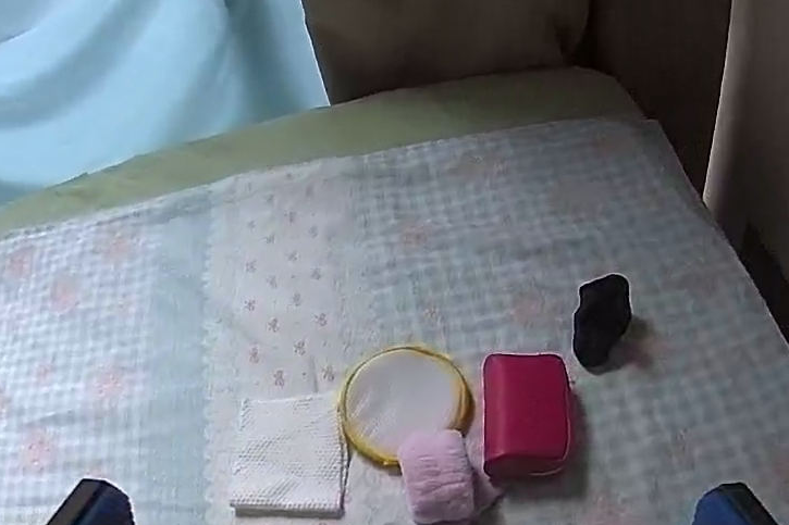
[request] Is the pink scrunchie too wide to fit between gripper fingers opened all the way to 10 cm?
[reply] no
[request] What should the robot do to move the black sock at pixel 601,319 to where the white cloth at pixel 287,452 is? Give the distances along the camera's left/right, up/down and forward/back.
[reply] left 27.0 cm; down 11.7 cm; forward 0.9 cm
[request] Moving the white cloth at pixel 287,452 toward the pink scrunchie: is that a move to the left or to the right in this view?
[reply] right
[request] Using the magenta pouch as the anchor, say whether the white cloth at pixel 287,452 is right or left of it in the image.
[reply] left
